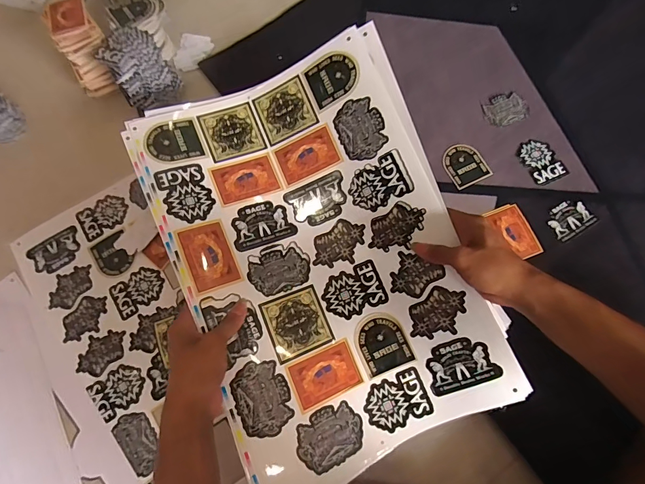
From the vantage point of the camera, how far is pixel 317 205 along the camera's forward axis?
1.575 feet

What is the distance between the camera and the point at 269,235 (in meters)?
0.47

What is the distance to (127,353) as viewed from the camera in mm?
516

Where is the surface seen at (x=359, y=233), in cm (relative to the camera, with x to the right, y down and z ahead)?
(4.7, -1.1, 46.7)

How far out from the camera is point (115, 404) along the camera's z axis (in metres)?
0.49

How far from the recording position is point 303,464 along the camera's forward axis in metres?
0.40

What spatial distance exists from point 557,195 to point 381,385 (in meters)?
0.39

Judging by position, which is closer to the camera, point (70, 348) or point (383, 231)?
point (383, 231)

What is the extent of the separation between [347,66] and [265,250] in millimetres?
254

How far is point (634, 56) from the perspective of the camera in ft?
1.89

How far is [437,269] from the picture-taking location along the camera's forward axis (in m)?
0.43

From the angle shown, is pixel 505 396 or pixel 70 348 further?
pixel 70 348

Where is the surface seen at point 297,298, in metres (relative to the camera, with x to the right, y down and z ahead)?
(-0.030, 0.069, 0.453)

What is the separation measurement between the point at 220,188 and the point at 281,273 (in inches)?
5.20

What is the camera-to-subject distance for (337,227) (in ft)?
1.55

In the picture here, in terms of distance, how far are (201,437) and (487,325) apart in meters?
0.32

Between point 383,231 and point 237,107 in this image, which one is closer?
point 383,231

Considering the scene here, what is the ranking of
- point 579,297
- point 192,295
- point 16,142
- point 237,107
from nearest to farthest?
point 579,297, point 192,295, point 237,107, point 16,142

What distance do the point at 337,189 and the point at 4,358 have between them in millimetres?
522

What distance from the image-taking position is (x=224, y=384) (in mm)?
396

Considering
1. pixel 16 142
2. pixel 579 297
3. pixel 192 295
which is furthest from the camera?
pixel 16 142

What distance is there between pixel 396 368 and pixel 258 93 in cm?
40.1

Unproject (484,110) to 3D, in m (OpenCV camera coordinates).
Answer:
(0.262, -0.214, 0.601)
